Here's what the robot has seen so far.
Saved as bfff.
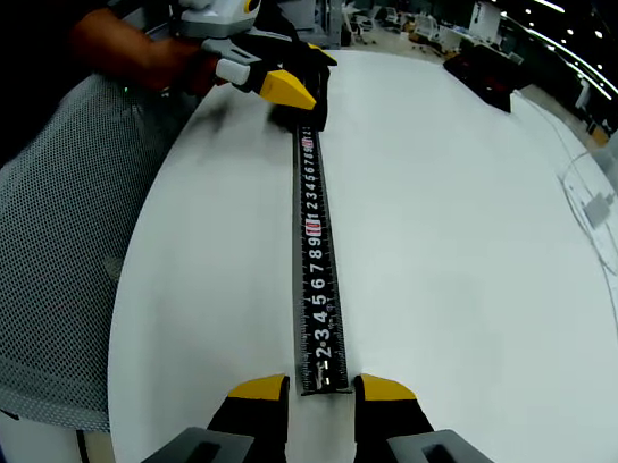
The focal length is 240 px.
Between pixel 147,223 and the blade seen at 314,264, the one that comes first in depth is the blade seen at 314,264.
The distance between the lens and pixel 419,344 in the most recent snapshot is thirteen centimetres.
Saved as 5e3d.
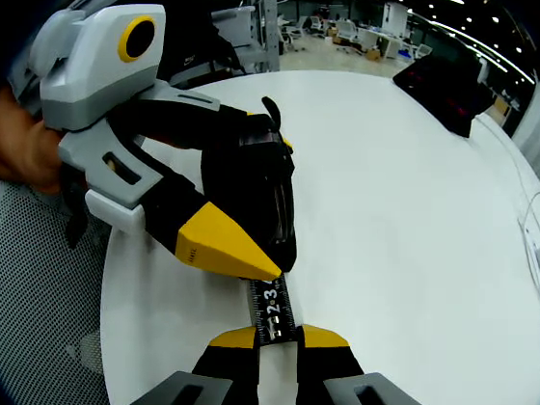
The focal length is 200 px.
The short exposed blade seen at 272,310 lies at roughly ten centimetres from the camera.
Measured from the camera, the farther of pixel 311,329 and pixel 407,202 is pixel 407,202.
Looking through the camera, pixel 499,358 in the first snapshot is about eleven centimetres away.
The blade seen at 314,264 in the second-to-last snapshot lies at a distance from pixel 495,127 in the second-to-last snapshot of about thirty-seven centimetres.
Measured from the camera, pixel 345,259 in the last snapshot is fourteen centimetres away.
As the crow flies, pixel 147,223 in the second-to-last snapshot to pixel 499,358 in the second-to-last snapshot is thirty-one centimetres.
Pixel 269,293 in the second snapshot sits eleven centimetres from the camera.
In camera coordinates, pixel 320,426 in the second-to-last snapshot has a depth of ten centimetres.
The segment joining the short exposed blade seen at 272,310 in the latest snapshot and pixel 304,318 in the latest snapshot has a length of four centimetres.
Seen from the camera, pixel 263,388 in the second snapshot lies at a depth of nine centimetres.
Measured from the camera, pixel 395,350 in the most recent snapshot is ten centimetres away.
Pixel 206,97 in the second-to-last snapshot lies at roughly thirty-four centimetres from the camera.
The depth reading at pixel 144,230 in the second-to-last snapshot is eighteen centimetres.
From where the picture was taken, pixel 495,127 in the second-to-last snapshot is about twenty-seven centimetres away.
